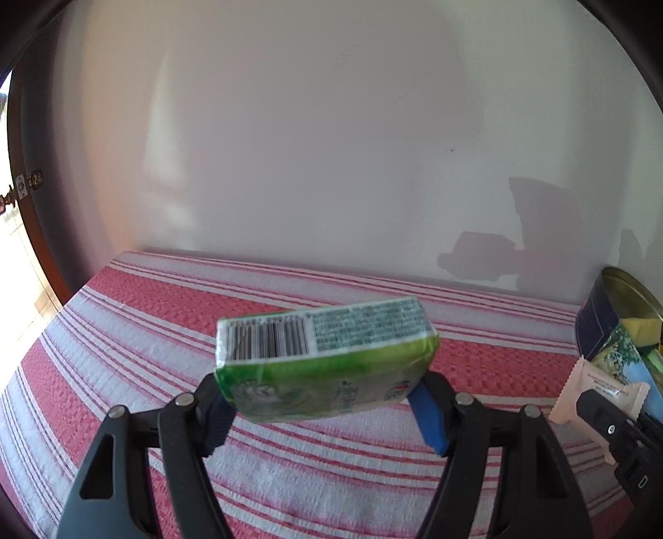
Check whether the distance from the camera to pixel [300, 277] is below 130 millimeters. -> No
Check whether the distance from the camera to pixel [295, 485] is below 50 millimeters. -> No
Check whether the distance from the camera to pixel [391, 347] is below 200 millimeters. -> Yes
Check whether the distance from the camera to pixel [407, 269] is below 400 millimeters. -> Yes
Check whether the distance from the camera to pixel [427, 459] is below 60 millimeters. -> No
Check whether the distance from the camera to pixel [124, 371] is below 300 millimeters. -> Yes
